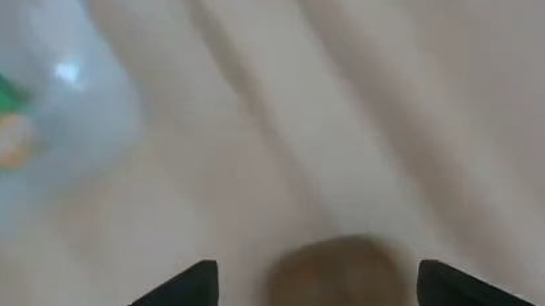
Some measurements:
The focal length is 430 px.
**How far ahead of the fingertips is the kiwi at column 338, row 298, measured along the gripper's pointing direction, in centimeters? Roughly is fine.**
About 5 cm.

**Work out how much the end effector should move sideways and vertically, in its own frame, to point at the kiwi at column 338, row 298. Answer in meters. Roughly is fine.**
It's 0.01 m right and 0.04 m down.

